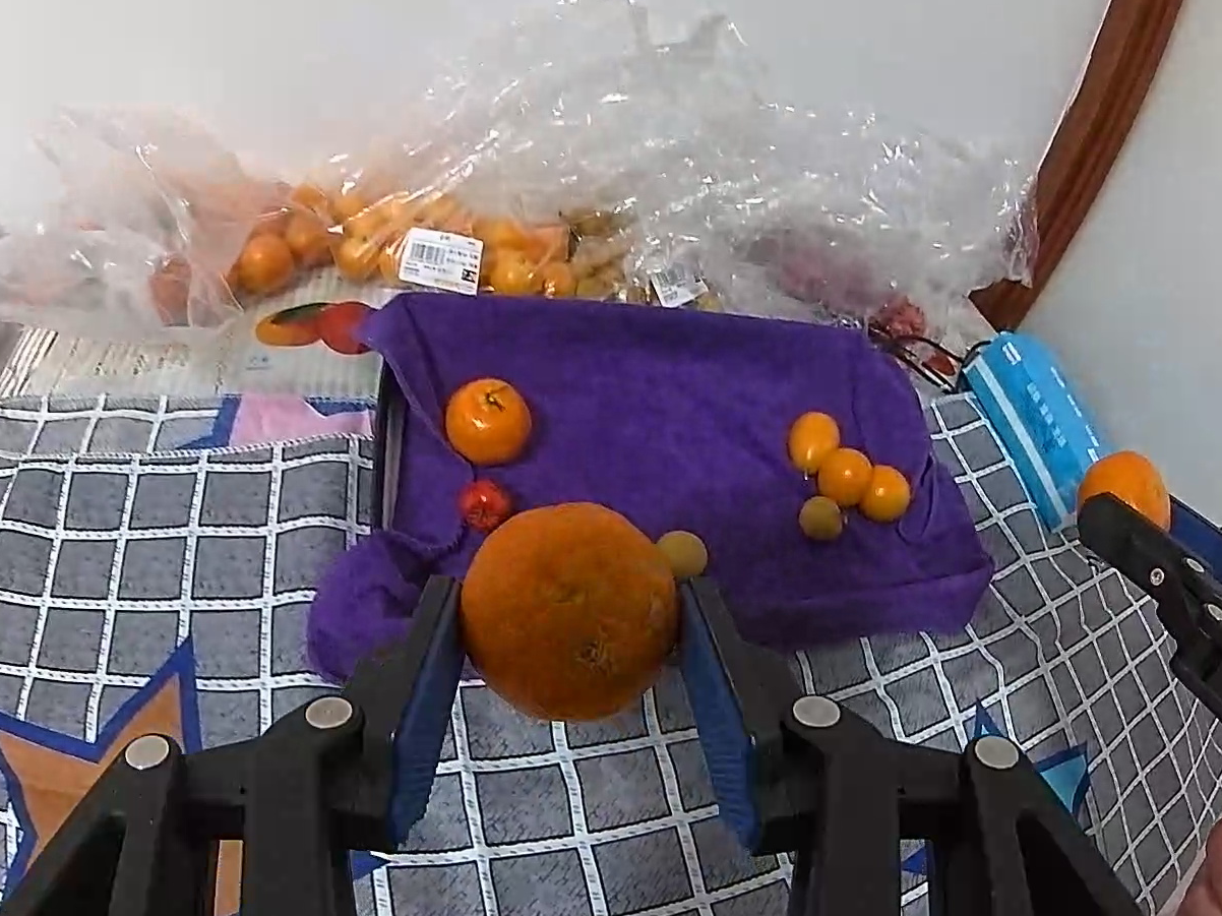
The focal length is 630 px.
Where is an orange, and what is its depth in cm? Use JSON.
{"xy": [566, 616], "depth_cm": 10.2}
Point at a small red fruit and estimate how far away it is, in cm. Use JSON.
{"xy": [476, 501], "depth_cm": 28.3}
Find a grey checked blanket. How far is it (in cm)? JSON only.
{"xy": [571, 896], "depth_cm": 19.3}
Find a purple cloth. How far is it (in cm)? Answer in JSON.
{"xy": [662, 414], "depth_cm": 36.7}
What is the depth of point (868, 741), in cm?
6.8
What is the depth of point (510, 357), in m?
0.365
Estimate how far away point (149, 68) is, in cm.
31.9
